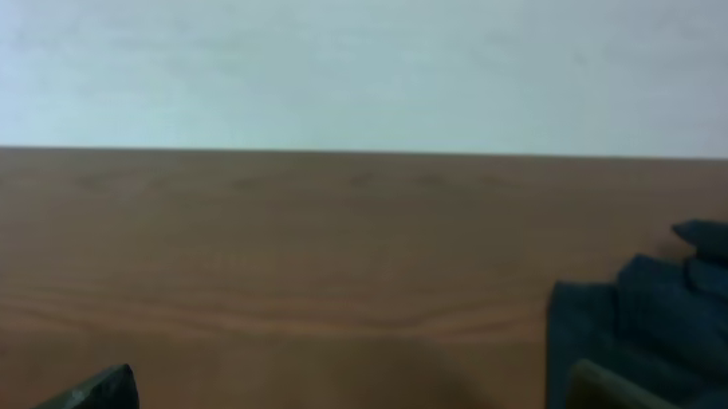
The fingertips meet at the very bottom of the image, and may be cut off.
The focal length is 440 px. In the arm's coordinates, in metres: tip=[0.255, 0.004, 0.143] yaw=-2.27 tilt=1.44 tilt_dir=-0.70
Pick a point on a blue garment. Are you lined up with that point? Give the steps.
Blue garment: at (677, 326)
Where the gripper would land, going straight down: below the image
Gap right in the image ≈ 0.218 m
Gap up in the image ≈ 0.152 m
Image right, in the arm's axes = (cos(yaw), sin(yaw)) = (cos(-2.27), sin(-2.27)) = (-0.644, -0.765)
Image up, in the arm's axes = (-sin(yaw), cos(yaw)) = (0.765, -0.644)
Move = gap right × image right + gap up × image up = 0.218 × (-0.644, -0.765) + 0.152 × (0.765, -0.644) = (-0.024, -0.265) m
Goal = tip + move = (0.255, 0.004) + (-0.024, -0.265) = (0.231, -0.261) m
Distance to move = √((-0.024)² + (-0.265)²) = 0.266 m
Lined up (within 0.02 m)? 0.266 ≥ 0.02, so no
